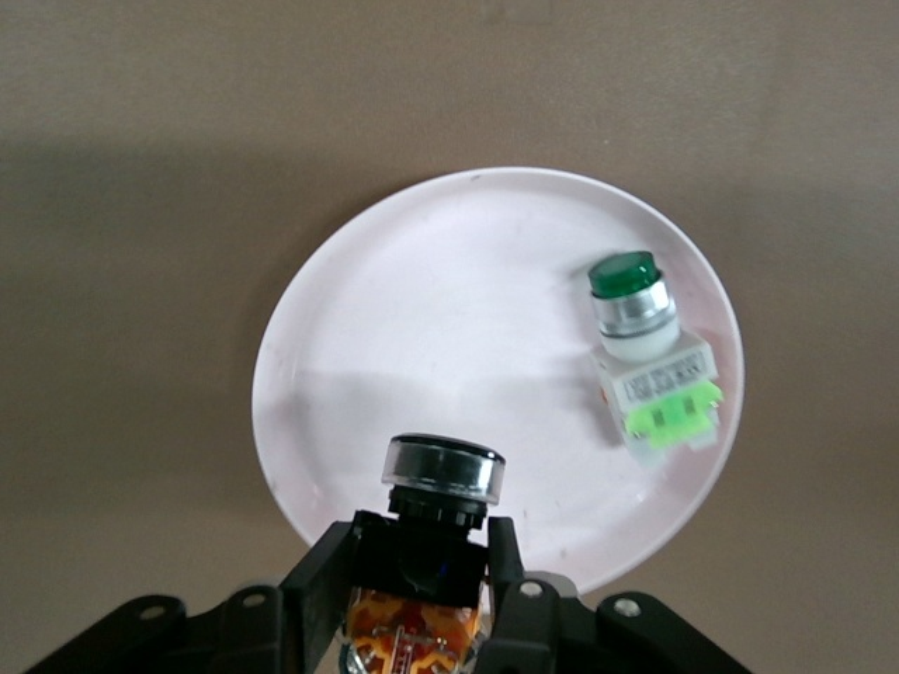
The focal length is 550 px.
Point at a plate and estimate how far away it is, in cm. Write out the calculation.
Location: (438, 319)
Edge pixels: (267, 326), (739, 412)
Span in the image = √((739 - 267)² + (412 - 326)²) = 480 px
Real span ≈ 17.7 cm
Distance = focal length × real span / span in the image = 550 × 17.7 / 480 = 20.3 cm
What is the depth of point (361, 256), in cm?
18.7
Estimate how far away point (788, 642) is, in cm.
28.2
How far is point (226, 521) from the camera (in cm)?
22.8
